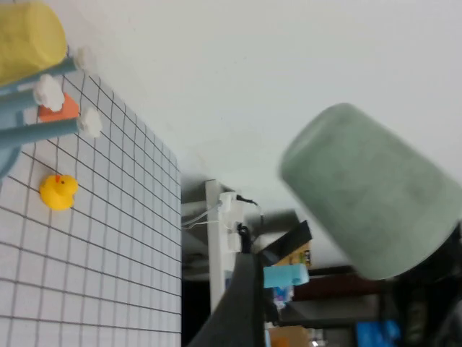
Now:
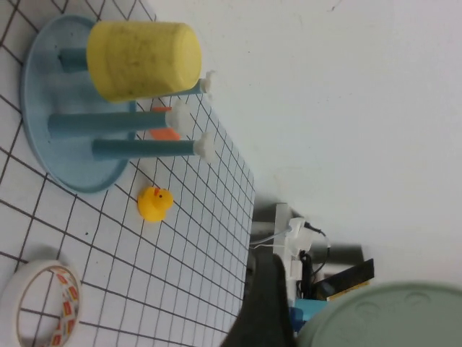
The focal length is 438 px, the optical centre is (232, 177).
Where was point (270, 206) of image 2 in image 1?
[199, 185]
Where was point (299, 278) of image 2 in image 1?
[238, 250]
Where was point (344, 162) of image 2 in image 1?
[258, 129]
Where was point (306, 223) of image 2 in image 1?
[238, 196]
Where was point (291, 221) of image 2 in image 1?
[221, 196]
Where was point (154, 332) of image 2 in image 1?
[80, 318]
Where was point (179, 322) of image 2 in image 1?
[110, 306]
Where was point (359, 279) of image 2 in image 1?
[299, 242]
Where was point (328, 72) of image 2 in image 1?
[219, 41]
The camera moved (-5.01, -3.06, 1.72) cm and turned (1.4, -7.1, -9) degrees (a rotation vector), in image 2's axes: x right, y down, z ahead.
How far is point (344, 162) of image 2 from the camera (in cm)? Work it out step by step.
Match in image 1: (258, 129)
Lens distortion: small
With the camera's turn undone = (258, 129) rotated by (-1.4, 7.1, 9) degrees = (319, 148)
Shift in x = 319 − 344 = -25 px
Pixels from centre = 319 − 232 = 87 px
Depth = (focal length × move right − pixels from centre × move ahead) / shift = (438 × (-5.01) − 87 × 1.72) / (-25) = (-2194.38 − 149.64) / (-25) = -2344.02 / (-25) = 93.8 cm
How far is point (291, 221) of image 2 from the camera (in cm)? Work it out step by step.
Match in image 1: (221, 196)
Lens distortion: small
With the camera's turn undone = (221, 196) rotated by (-1.4, 7.1, 9) degrees = (272, 209)
Shift in x = 272 − 291 = -19 px
Pixels from centre = 272 − 232 = 40 px
Depth = (focal length × move right − pixels from centre × move ahead) / shift = (438 × (-5.01) − 40 × 1.72) / (-19) = (-2194.38 − 68.8) / (-19) = -2263.18 / (-19) = 119.1 cm
